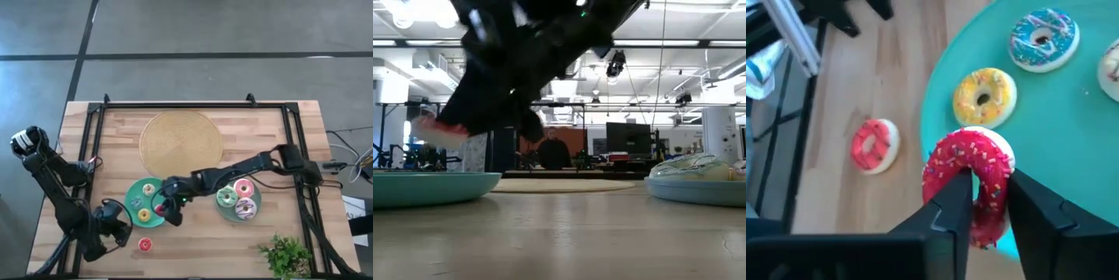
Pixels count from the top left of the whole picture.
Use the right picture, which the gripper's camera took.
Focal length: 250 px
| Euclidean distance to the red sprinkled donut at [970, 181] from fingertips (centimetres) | 2 |
